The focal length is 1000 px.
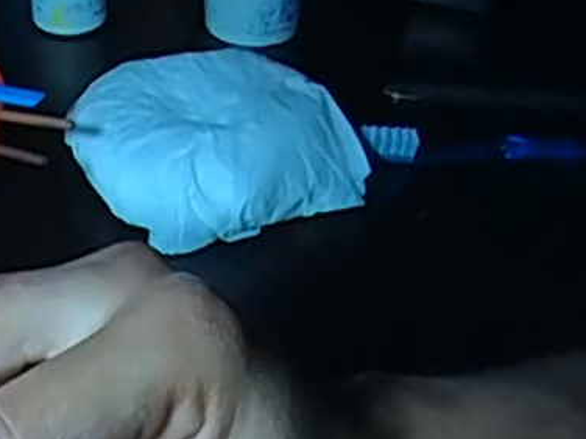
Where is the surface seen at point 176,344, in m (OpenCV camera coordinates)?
(-0.022, 0.024, 0.189)

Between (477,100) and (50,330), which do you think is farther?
(477,100)

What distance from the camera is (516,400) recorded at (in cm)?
26.6

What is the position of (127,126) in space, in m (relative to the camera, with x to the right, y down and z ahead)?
(-0.075, -0.042, 0.448)

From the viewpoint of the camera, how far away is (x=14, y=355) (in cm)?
20.0

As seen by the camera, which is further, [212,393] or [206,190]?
[206,190]

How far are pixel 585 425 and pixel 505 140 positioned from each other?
0.260 meters

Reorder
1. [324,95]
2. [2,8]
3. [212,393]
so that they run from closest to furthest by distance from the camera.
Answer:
[212,393] < [324,95] < [2,8]

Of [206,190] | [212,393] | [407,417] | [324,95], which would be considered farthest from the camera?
[324,95]

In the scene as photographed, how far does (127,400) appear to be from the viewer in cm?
18.3

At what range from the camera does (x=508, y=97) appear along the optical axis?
56.1cm

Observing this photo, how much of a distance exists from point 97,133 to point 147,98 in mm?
35

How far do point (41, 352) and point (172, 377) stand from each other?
0.033 metres

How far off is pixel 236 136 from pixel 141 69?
0.270 ft

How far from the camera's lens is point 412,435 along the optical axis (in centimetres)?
24.1

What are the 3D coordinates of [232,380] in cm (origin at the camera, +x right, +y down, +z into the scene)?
(-1.2, 3.1, 19.3)

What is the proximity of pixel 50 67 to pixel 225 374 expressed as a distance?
0.446 m

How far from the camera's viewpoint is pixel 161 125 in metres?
0.446

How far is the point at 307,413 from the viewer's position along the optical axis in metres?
0.208

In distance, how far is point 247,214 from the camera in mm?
436

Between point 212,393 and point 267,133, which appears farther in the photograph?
point 267,133

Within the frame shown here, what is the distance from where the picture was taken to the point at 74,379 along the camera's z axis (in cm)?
17.9

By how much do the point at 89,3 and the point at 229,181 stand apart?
20.0 cm
